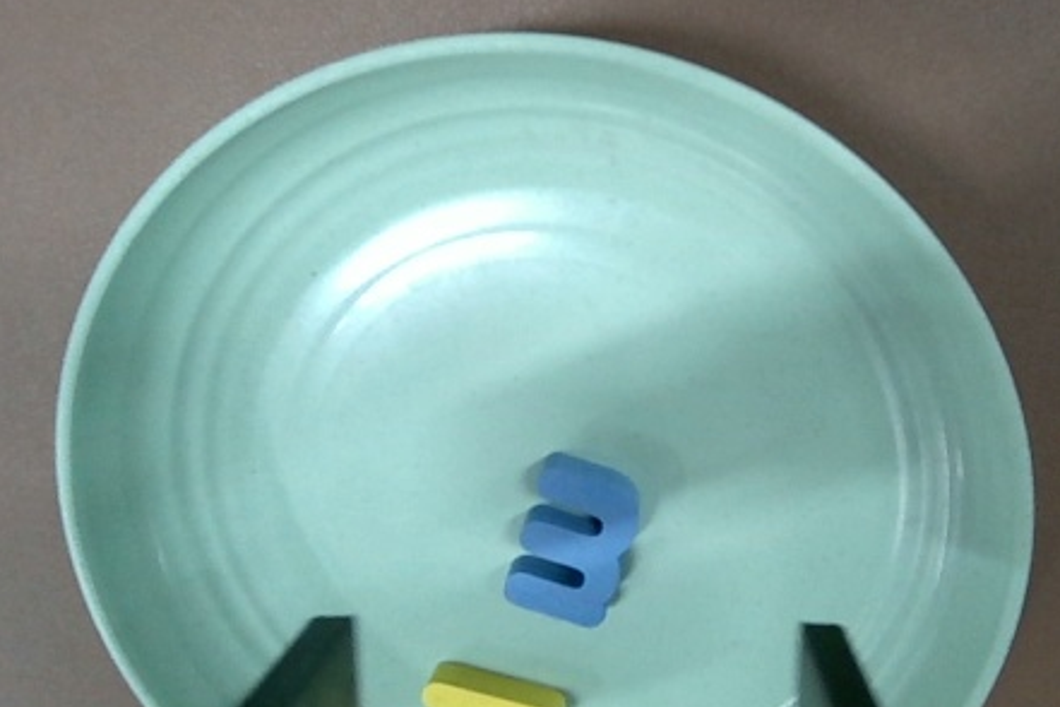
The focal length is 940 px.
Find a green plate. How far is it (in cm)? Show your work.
Position in the image: (455, 260)
Endpoints: (58, 466), (1027, 466)
Size in the image = 1027 - 58 = 969 px
True size ≈ 19.5 cm
Depth = focal length × true size / size in the image = 940 × 19.5 / 969 = 18.9 cm
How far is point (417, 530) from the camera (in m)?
0.217
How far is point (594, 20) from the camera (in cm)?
18.6
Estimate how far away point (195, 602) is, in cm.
21.5
